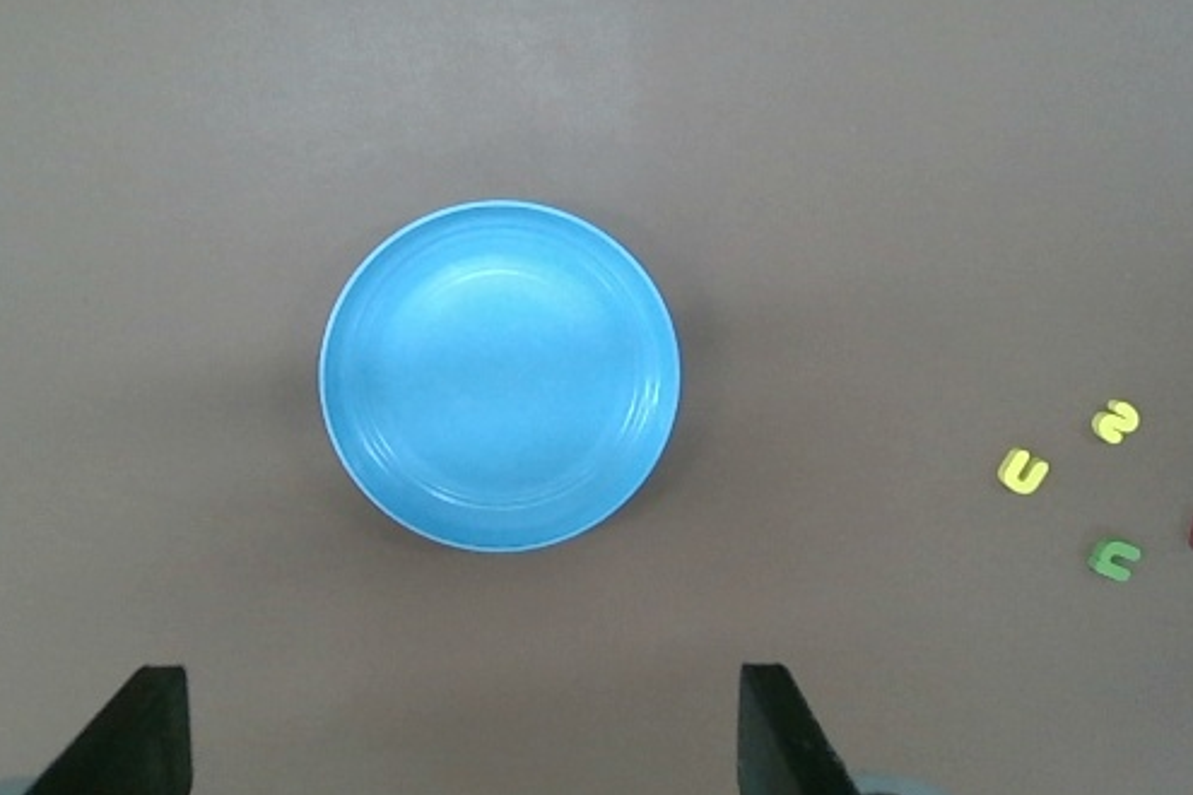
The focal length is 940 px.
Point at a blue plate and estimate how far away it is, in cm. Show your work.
Location: (500, 352)
Edges: (321, 377), (678, 377)
Apparent size = 678 - 321 = 357 px
True size ≈ 19.7 cm
Depth = focal length × true size / apparent size = 940 × 19.7 / 357 = 51.9 cm
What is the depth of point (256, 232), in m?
0.519
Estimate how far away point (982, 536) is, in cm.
57.0
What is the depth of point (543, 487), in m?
0.541
